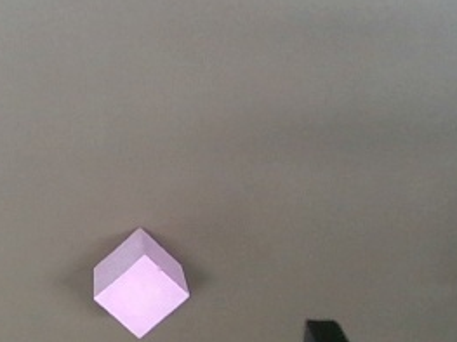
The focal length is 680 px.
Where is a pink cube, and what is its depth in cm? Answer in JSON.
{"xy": [139, 285], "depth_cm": 60.5}
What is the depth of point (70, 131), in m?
0.626
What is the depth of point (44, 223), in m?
0.646
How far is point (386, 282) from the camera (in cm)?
68.6
